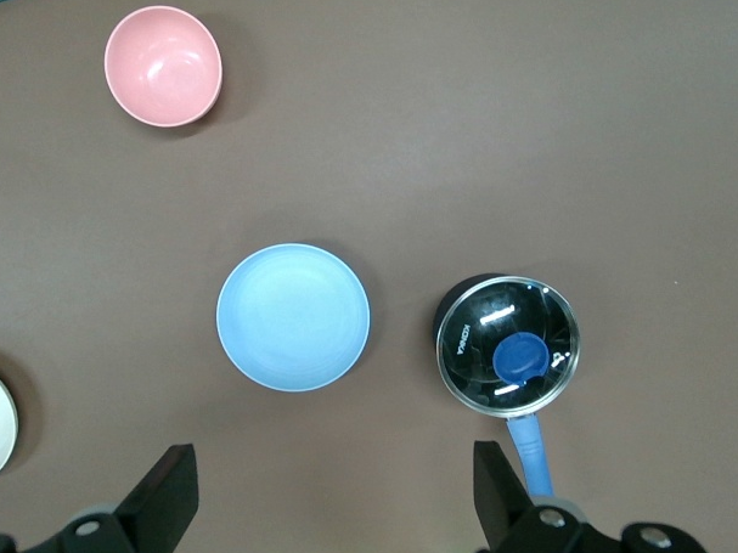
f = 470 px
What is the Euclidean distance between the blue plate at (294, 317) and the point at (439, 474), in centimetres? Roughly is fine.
31 centimetres
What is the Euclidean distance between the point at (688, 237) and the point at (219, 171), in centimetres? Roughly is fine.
63 centimetres
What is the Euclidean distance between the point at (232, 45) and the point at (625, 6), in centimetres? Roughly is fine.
50 centimetres
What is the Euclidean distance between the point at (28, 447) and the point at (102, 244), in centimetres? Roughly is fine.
32 centimetres
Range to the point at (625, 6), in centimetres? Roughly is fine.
59 centimetres
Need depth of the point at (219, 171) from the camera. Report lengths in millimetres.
618 millimetres
